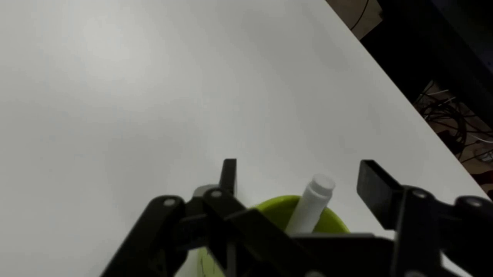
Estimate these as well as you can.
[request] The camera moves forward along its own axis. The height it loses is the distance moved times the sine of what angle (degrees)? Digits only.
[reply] 62
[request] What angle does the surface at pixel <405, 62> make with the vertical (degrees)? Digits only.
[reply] 24
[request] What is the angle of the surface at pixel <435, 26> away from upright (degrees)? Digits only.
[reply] 4
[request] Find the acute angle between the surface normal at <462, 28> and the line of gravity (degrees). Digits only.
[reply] 0
